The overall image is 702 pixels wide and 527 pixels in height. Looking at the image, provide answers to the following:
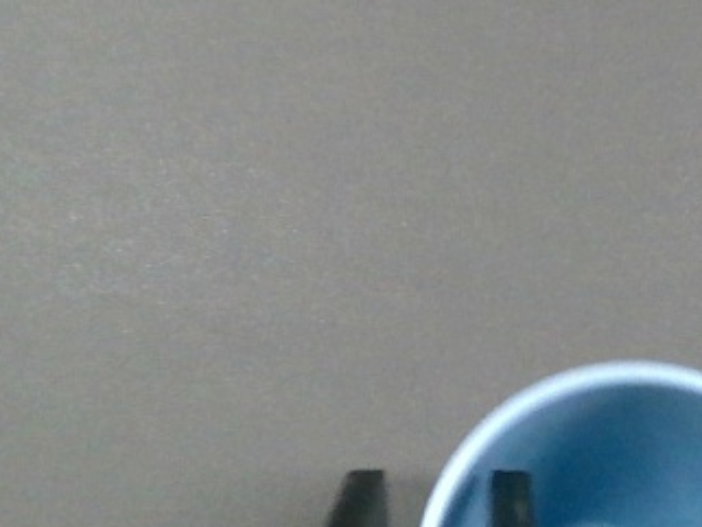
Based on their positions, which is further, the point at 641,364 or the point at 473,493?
the point at 641,364

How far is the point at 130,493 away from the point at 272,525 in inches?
1.64

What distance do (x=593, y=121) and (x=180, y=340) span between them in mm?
142

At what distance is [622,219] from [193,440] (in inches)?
5.63

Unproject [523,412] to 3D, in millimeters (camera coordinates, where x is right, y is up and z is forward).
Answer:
(38, -33, 184)

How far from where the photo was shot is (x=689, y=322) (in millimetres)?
244

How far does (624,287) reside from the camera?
248 millimetres

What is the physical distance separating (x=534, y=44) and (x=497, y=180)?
0.154 ft

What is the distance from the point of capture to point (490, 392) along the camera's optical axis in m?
0.248

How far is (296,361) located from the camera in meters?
0.257

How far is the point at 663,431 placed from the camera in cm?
18.4

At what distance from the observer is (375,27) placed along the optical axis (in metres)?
0.272

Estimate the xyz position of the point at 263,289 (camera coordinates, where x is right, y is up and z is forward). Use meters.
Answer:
(-0.025, -0.008, 0.262)

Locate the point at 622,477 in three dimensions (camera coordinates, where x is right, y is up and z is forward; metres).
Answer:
(0.065, -0.052, 0.198)

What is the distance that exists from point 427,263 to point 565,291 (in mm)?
43

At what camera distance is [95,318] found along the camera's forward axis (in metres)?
0.266

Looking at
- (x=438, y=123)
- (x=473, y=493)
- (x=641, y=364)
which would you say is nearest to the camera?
(x=473, y=493)

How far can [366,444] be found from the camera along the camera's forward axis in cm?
25.0

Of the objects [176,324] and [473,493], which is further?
[176,324]

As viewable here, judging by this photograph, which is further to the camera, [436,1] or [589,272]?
[436,1]

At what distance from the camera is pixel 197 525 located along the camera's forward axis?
0.252m

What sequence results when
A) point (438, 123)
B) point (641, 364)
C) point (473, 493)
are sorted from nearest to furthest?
point (473, 493)
point (641, 364)
point (438, 123)

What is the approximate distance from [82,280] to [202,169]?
0.158ft
